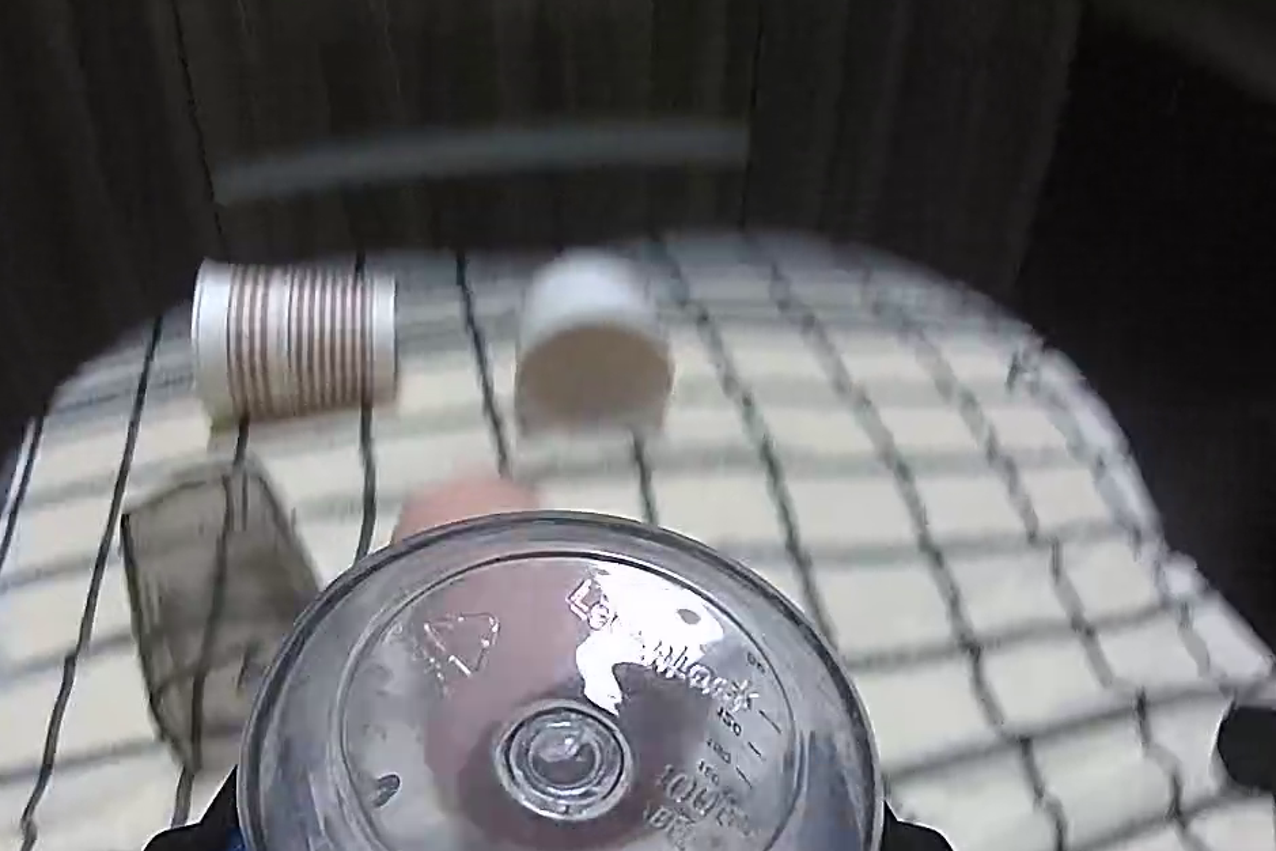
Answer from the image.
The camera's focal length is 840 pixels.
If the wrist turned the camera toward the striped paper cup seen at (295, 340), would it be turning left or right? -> Left
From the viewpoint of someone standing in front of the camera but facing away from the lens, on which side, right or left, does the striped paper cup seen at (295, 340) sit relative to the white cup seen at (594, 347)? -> Left
